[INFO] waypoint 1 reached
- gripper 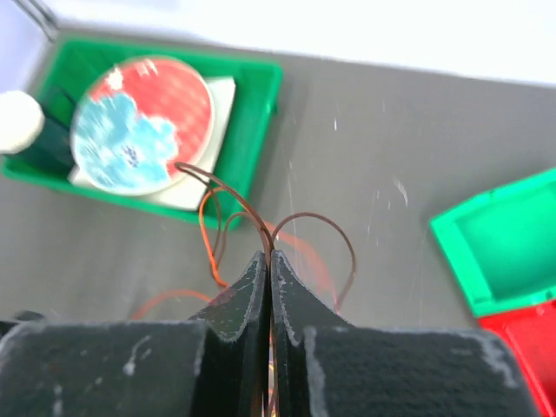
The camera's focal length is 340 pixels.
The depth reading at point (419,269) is 432 mm.
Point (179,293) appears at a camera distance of 465 mm.
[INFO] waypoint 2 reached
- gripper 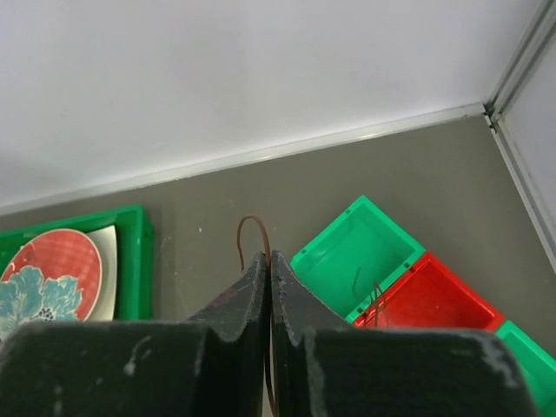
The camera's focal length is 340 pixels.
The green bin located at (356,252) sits 560 mm from the camera.
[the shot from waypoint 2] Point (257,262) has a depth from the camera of 124 mm.
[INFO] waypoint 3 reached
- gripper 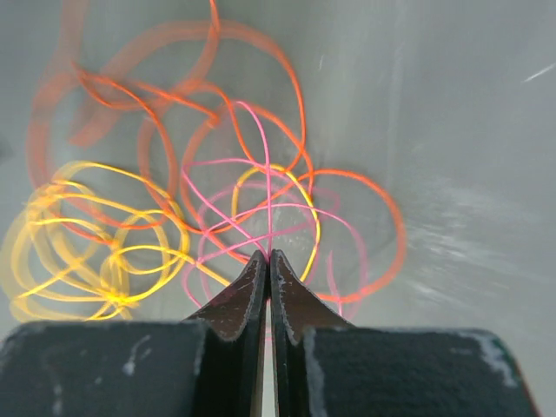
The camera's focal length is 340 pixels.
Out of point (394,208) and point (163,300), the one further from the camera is point (163,300).
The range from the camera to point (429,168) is 203 mm.
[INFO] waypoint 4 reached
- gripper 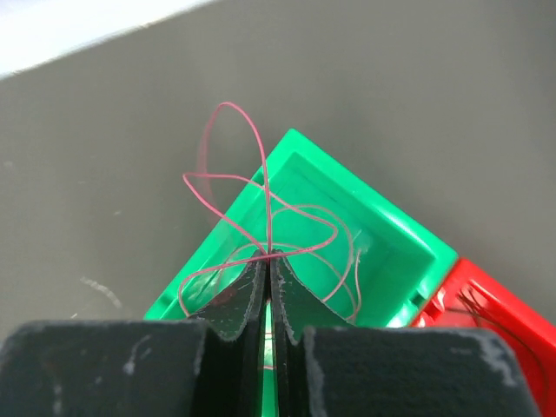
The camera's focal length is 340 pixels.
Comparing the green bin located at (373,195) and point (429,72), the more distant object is point (429,72).
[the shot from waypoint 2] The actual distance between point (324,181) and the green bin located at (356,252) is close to 145 mm.
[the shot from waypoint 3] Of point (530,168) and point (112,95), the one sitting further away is point (112,95).
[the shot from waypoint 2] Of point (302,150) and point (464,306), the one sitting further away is point (302,150).
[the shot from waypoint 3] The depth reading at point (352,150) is 211 mm.
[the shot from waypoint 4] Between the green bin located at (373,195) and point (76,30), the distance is 282 mm.
